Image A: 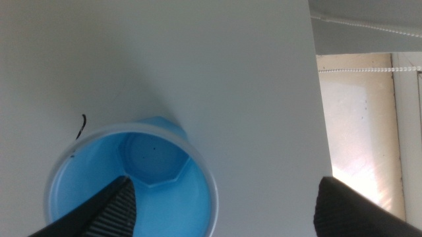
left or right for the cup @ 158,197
left
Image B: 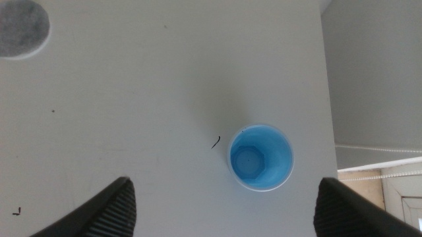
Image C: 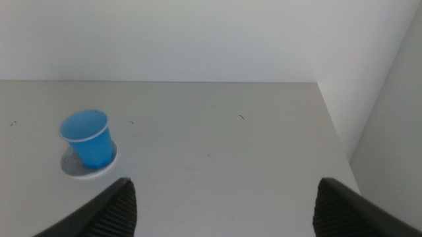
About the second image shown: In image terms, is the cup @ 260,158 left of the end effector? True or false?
false
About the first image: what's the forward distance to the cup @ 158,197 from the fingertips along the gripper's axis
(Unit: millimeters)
61 millimeters
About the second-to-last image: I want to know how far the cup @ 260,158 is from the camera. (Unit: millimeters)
383 millimeters
